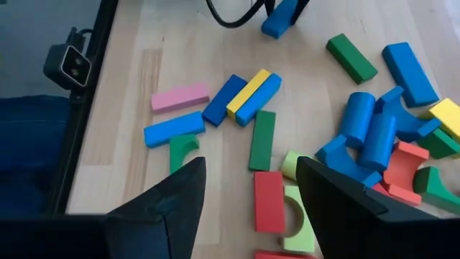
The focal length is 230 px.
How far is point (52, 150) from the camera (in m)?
0.637
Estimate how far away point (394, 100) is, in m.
0.277
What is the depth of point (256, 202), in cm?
23.8
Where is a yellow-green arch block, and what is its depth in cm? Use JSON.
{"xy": [299, 243], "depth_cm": 22.2}
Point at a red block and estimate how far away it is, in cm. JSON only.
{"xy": [269, 195], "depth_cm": 24.0}
